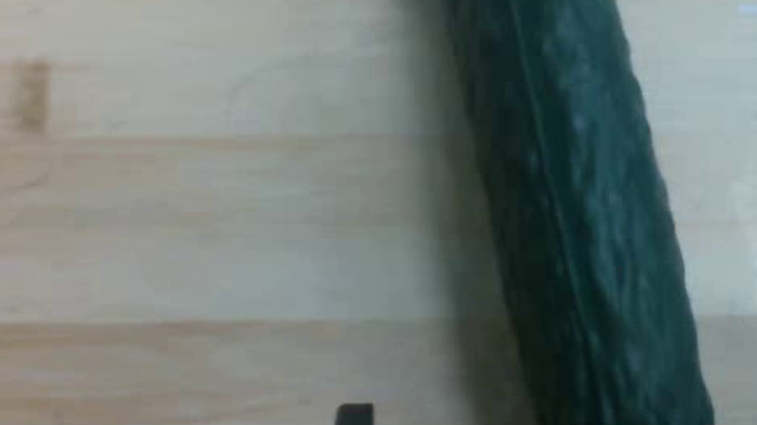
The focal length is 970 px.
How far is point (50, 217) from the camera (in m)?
0.236
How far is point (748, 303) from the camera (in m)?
0.231
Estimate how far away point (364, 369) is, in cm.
22.6
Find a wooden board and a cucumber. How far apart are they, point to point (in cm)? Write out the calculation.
Wooden board: pixel (201, 228), depth ≈ 23.5 cm
Cucumber: pixel (578, 204), depth ≈ 19.7 cm
Offset across the image ≈ 8.5 cm
Depth offset = 23.5 − 19.7 = 3.8 cm
Straight-line distance = √(offset across the image² + depth offset²) = √(8.5² + 3.8²) = 9.3 cm
